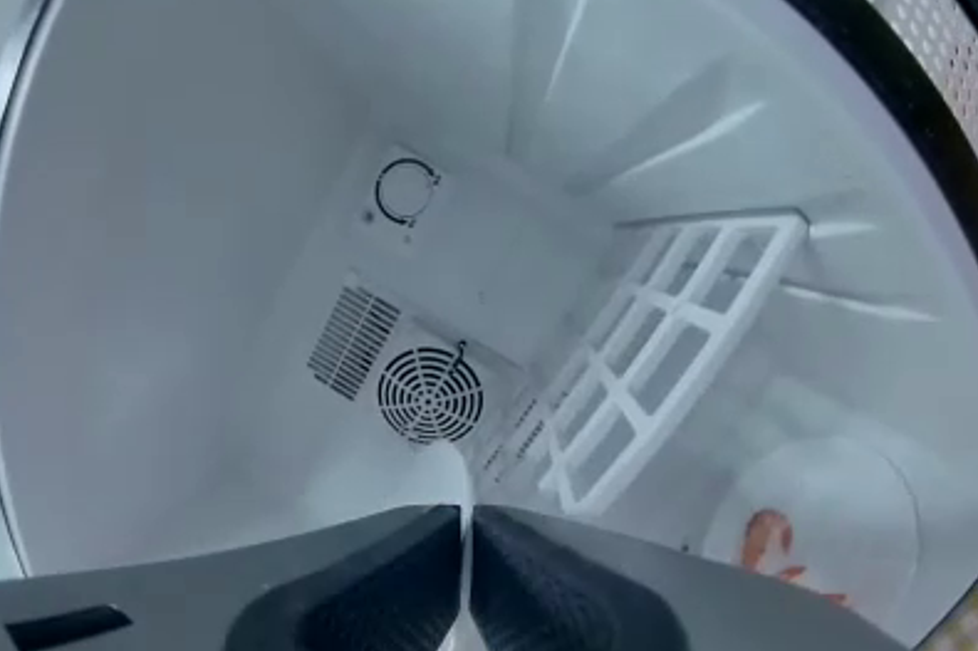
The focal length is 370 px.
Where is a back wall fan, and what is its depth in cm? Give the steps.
Position in the image: (419, 394)
Edges: (377, 396), (484, 396)
Span in pixels = 484 - 377 = 107 px
Actual span ≈ 8.3 cm
Depth = focal length × actual span / span in pixels = 370 × 8.3 / 107 = 28.7 cm
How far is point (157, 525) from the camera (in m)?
0.207
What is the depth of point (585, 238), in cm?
24.6
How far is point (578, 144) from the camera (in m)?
0.140
